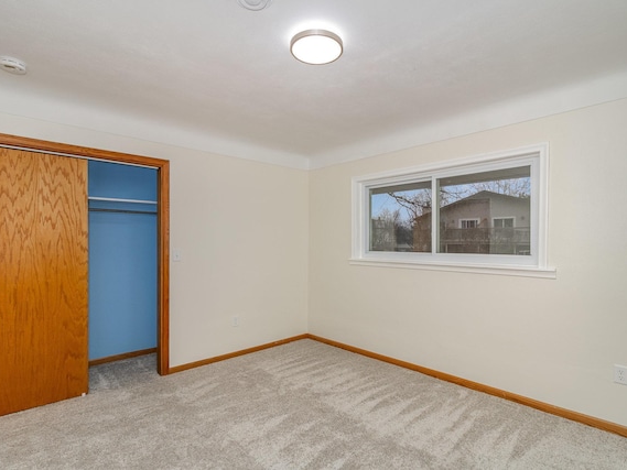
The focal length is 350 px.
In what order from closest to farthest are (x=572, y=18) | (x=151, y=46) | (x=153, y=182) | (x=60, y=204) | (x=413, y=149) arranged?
(x=572, y=18) < (x=151, y=46) < (x=60, y=204) < (x=413, y=149) < (x=153, y=182)

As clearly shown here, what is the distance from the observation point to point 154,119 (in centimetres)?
326

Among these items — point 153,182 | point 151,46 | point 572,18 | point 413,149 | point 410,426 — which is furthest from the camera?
point 153,182

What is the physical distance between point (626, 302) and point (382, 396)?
6.04ft

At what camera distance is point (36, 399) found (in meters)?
2.79

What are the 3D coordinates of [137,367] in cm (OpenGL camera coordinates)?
(-178, -134, -363)

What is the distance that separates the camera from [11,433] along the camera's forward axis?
2.41 metres

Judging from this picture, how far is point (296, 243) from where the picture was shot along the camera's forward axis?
4.56m

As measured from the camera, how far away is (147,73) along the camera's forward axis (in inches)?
92.6

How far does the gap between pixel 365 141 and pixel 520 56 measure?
1.92 m

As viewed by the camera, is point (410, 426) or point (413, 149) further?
point (413, 149)

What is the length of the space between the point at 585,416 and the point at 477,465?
104 cm

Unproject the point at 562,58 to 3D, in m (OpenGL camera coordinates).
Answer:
(1.52, 1.07, -2.09)

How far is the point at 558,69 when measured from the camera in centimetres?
223

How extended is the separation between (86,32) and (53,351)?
2375 mm

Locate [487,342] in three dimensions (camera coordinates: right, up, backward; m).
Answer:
(1.47, -0.91, -2.93)

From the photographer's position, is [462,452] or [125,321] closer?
[462,452]

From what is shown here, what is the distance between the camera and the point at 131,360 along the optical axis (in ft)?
12.6

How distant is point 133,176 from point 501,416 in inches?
163

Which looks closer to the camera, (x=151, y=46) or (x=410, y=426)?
(x=151, y=46)

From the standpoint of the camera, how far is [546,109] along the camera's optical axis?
2.59 m

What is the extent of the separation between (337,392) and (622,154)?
271 cm

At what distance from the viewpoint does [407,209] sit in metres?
3.74
